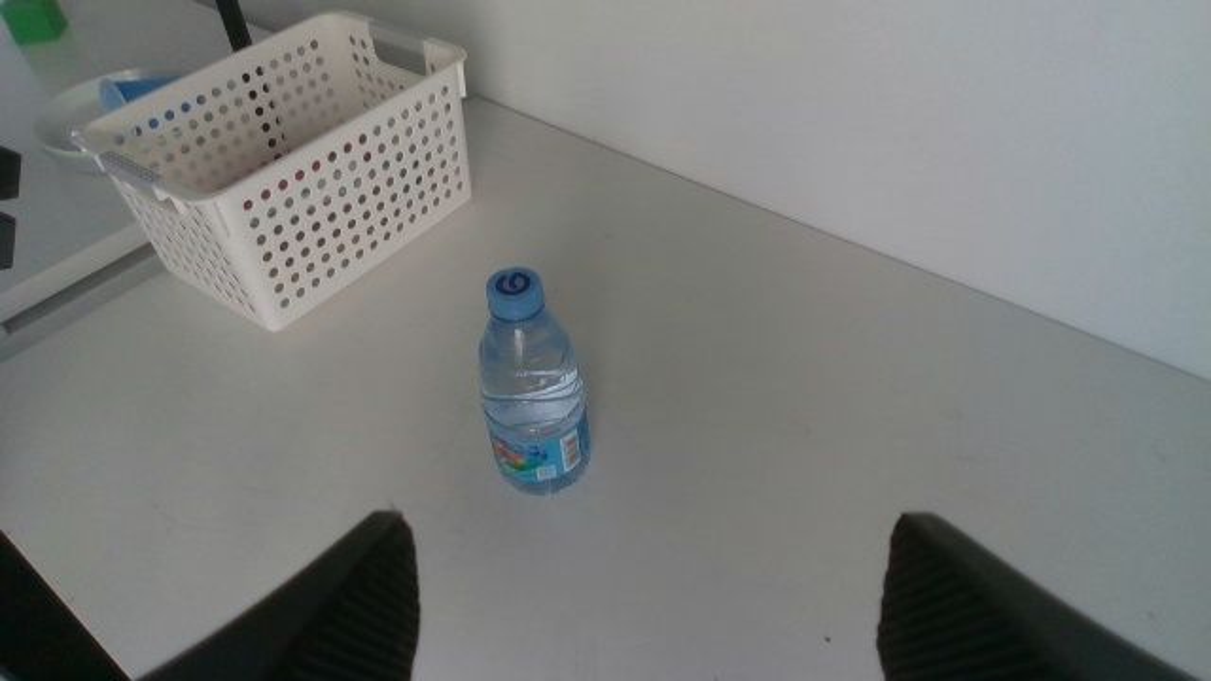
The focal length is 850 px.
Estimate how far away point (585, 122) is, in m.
0.893
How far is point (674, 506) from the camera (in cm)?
56.5
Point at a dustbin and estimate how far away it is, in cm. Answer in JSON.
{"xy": [284, 161], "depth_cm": 60.4}
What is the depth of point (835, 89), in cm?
67.6
